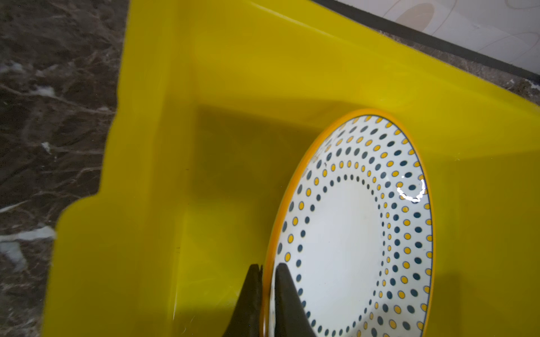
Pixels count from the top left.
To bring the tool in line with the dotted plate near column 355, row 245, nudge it right.
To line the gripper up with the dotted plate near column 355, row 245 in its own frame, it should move 7.8 centimeters right and 4.4 centimeters down.
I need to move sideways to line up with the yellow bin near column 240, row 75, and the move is 1.4 centimeters left.
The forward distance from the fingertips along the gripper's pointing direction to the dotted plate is 5.8 centimeters.
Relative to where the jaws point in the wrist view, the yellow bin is 8.3 centimeters up.
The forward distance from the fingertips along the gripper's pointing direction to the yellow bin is 5.7 centimeters.
